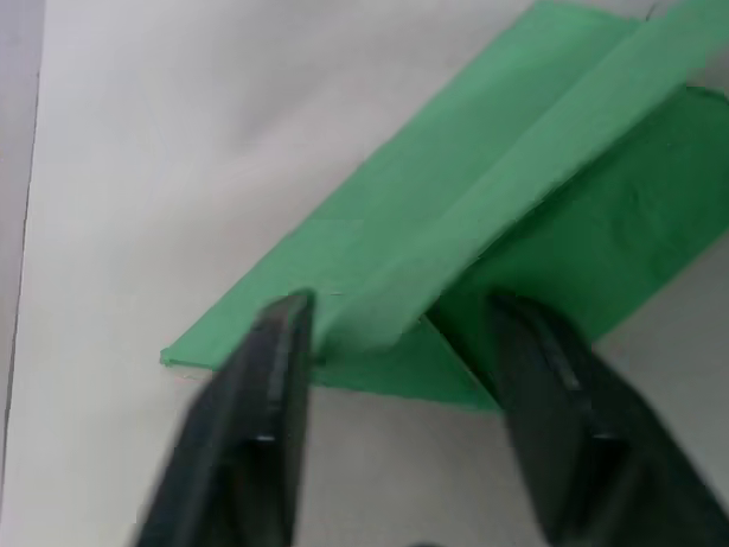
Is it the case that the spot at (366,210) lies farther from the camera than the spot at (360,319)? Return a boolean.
true

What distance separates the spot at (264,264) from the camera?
13.8 cm

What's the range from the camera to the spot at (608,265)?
8.8 cm

